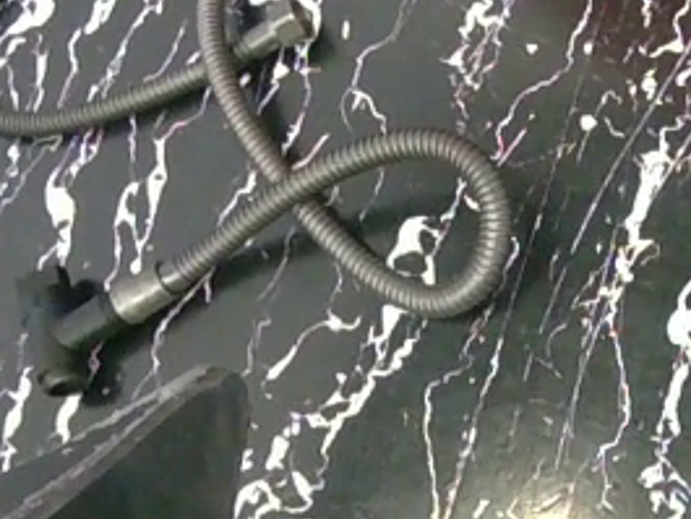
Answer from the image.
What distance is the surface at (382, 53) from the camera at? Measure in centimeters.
49.3 cm
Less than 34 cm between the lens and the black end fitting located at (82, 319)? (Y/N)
N
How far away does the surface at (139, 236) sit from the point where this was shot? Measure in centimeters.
53.4 cm
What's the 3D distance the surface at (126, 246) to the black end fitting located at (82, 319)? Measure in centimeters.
4.7 cm
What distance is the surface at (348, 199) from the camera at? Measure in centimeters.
47.6 cm
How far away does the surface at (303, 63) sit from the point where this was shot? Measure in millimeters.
516 mm
